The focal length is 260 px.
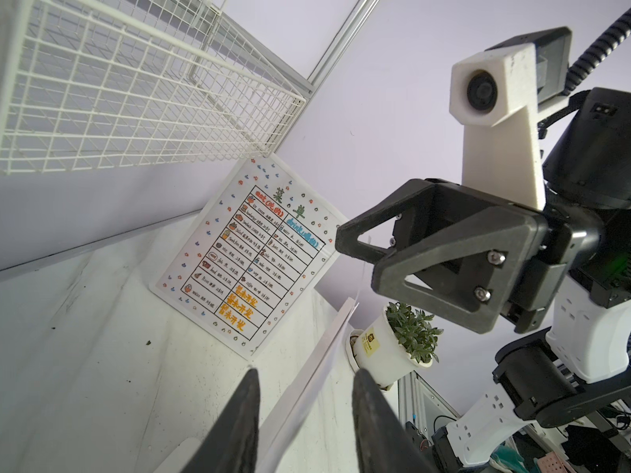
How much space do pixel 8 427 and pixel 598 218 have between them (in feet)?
1.830

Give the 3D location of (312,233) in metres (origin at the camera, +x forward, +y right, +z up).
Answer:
(0.466, -0.006, 0.006)

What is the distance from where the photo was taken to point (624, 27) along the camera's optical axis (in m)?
0.137

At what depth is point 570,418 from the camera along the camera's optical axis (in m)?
0.352

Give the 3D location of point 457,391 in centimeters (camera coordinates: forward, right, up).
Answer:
(87.2, 45.9, -47.1)

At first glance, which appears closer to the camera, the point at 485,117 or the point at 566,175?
the point at 485,117

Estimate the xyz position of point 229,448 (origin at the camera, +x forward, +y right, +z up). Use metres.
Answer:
(0.062, -0.020, -0.046)

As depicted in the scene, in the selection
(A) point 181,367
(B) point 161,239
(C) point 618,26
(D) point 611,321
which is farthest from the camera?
(B) point 161,239

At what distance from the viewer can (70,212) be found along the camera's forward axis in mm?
386

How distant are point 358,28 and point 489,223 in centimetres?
71.3

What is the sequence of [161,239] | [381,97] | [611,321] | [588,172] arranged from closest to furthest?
[588,172] → [611,321] → [161,239] → [381,97]

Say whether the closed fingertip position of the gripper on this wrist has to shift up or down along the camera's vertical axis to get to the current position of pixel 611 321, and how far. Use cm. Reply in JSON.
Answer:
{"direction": "down", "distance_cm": 3.2}

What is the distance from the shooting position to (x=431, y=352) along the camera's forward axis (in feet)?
2.042

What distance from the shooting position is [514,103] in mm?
131

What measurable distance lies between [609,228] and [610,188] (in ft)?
0.182

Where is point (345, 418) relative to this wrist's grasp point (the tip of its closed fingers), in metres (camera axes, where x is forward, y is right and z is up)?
(0.469, 0.064, -0.310)

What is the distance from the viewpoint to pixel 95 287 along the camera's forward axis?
406mm

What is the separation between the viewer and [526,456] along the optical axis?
106.0cm

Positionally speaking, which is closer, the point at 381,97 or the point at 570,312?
the point at 570,312

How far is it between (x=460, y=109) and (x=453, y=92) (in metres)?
0.010

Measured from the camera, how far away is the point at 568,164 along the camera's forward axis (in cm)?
18.1

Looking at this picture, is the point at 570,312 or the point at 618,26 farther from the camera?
the point at 570,312

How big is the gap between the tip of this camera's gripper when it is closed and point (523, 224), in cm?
12.2

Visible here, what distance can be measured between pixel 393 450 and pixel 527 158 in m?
0.154

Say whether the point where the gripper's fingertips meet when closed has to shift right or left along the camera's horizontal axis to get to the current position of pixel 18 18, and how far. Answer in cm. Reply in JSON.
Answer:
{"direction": "left", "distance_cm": 9.0}

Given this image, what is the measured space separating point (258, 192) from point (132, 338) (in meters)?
0.281

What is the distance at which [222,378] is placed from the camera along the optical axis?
1.463 feet
